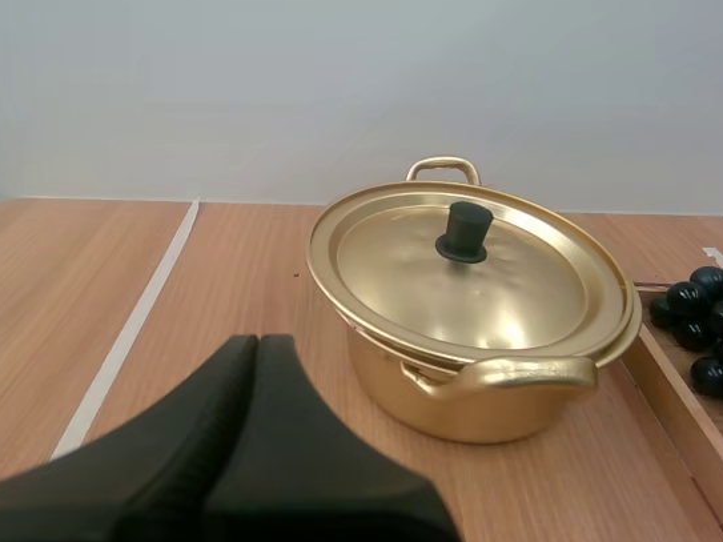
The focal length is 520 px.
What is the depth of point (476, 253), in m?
0.276
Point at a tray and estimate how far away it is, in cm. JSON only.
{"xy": [701, 422], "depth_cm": 24.9}
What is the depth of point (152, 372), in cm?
31.0
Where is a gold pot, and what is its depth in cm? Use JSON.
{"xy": [487, 325], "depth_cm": 23.8}
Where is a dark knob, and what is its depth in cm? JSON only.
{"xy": [469, 220], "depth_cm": 26.5}
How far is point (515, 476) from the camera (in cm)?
25.2
